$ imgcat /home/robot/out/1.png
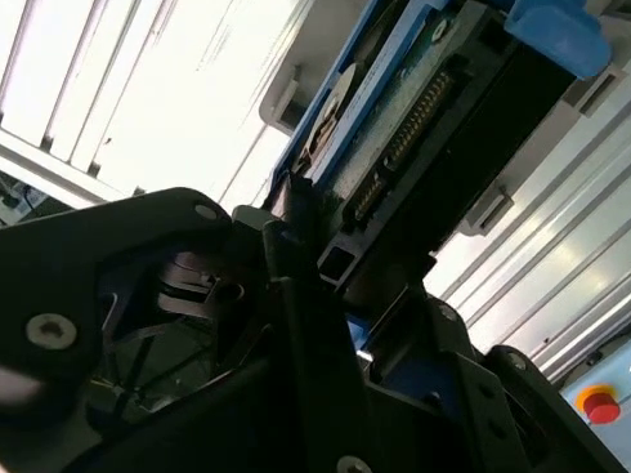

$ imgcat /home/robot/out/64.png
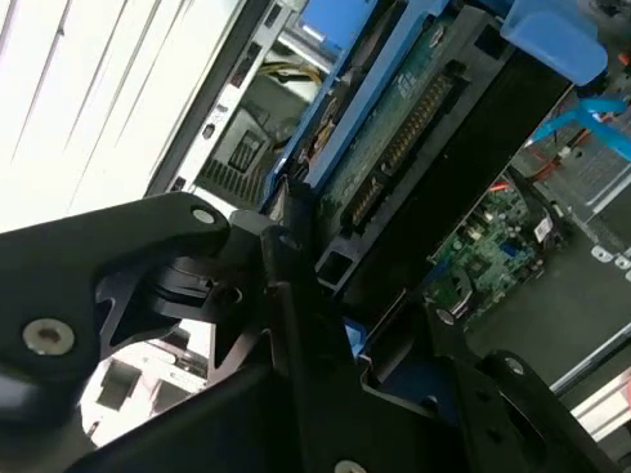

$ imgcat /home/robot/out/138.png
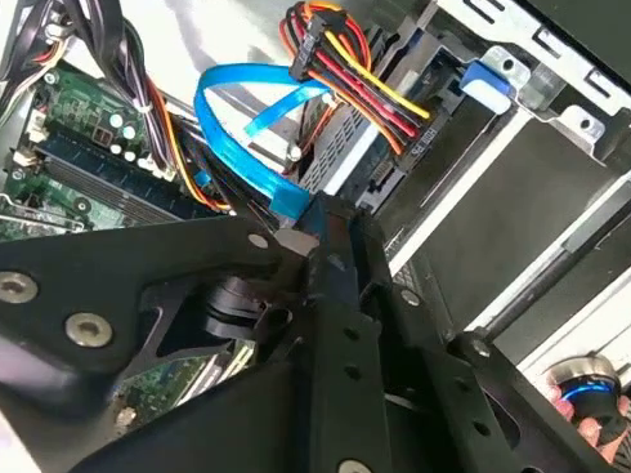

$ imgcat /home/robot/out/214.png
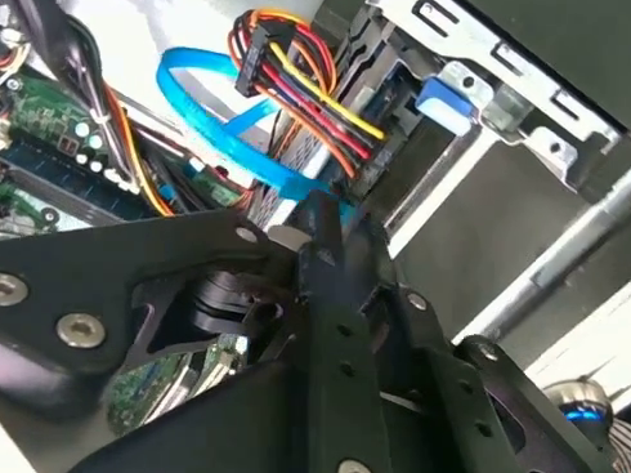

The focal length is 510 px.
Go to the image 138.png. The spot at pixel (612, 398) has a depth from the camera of forty-three centimetres.
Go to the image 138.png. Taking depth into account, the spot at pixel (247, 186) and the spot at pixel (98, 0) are twelve centimetres apart.
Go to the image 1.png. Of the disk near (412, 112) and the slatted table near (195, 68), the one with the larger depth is the slatted table.
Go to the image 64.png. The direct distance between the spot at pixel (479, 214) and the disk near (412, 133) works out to thirty-seven centimetres.
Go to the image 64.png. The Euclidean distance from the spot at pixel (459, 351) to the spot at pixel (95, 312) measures eight centimetres.
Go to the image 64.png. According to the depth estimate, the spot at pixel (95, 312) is seven centimetres from the camera.
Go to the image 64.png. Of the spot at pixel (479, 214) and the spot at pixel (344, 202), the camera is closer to the spot at pixel (344, 202).
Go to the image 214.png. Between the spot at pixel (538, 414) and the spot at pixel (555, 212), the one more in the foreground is the spot at pixel (538, 414).
